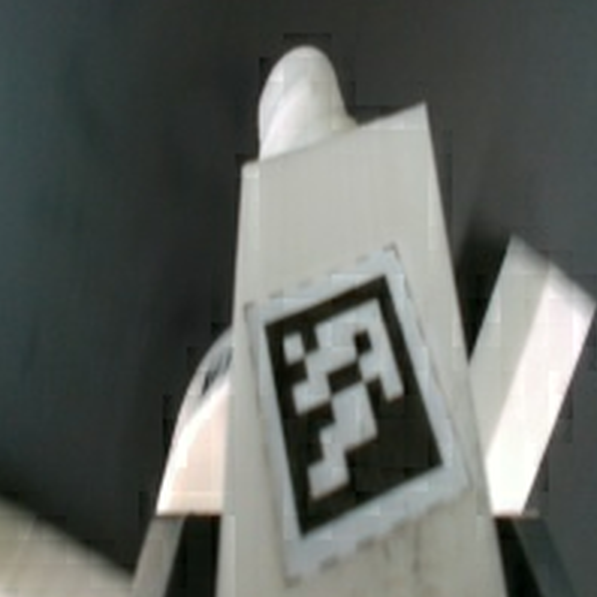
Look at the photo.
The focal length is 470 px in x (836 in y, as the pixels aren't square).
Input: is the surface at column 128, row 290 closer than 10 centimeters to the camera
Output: No.
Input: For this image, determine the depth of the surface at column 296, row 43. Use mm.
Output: Roughly 181 millimeters.
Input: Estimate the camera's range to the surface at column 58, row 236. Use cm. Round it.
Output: Roughly 19 centimeters.
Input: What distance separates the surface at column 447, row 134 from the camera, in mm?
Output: Roughly 189 millimeters.
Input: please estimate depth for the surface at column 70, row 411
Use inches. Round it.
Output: Roughly 8 inches.
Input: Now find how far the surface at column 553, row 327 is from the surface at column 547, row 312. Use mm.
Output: Roughly 4 millimeters.
